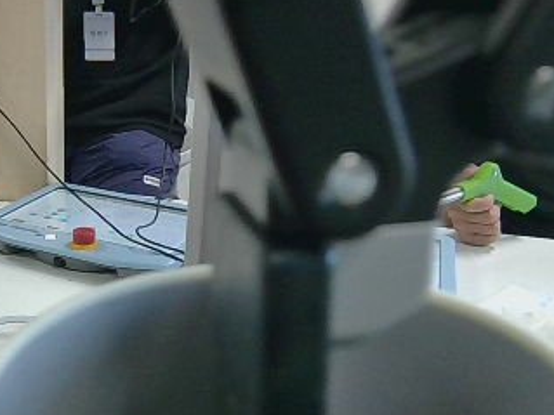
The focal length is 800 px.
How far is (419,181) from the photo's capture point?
101 mm

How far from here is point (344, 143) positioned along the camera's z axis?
9.4 centimetres

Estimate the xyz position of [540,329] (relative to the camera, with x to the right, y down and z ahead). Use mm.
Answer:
(286, 134, 921)

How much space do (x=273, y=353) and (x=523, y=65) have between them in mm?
46

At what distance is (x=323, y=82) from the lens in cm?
9.1

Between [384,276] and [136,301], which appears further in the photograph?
[136,301]

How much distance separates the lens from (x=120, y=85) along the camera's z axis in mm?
1452

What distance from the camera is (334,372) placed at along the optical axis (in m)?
0.148

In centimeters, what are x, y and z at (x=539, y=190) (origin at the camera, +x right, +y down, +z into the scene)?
(43.5, -2.8, 141.8)

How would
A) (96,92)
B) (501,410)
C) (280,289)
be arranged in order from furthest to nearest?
(96,92)
(501,410)
(280,289)

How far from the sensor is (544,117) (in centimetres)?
10.6

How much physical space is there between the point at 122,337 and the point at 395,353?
0.153 ft

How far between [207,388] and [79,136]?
1338mm

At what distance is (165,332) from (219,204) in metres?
0.035

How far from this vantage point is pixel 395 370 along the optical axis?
0.463ft

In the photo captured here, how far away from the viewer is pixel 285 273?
100mm

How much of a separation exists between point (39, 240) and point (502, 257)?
0.633 metres

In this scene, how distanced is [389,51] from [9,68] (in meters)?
1.110

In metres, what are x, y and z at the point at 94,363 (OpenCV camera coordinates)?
(-0.029, 0.025, 0.127)

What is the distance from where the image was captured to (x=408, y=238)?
10.7 centimetres

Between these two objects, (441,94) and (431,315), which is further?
(431,315)

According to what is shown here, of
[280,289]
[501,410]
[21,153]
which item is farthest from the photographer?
[21,153]

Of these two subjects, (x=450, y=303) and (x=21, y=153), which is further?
(x=21, y=153)
